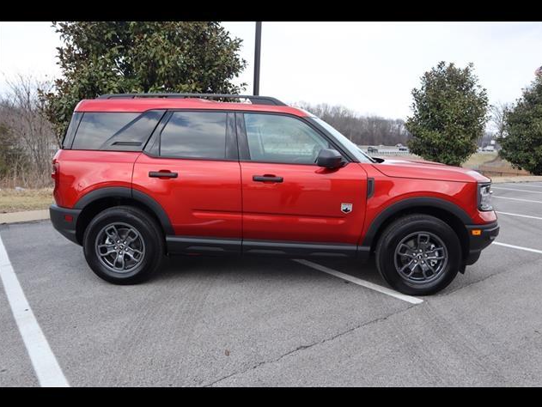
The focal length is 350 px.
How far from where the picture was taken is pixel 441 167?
353 centimetres

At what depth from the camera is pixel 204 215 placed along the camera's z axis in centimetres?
349

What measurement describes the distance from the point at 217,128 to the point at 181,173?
59cm

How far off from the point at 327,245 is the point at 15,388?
2575mm

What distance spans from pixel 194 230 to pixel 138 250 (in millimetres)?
636

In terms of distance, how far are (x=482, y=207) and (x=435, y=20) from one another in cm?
179

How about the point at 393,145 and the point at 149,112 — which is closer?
the point at 149,112

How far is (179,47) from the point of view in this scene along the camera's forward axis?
6678 mm

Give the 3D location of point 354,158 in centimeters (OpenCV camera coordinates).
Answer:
(82, -44, 348)

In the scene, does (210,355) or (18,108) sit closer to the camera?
(210,355)

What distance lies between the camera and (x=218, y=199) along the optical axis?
11.3ft

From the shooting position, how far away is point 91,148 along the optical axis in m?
3.64

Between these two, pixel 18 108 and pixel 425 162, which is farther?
pixel 18 108

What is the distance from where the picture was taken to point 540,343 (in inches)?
105

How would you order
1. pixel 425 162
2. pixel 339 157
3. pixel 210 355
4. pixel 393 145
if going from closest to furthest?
pixel 210 355
pixel 339 157
pixel 425 162
pixel 393 145

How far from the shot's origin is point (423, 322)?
9.69 ft

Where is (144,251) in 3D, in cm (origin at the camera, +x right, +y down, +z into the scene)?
(-128, 48, 357)

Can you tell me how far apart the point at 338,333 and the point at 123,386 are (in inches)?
61.0

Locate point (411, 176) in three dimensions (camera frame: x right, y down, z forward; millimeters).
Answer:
(1336, -258, 3370)

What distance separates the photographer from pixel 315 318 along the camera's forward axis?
297 cm

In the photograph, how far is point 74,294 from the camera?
11.1 feet

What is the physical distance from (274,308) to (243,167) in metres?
1.35

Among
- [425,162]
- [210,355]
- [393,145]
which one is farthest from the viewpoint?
[393,145]
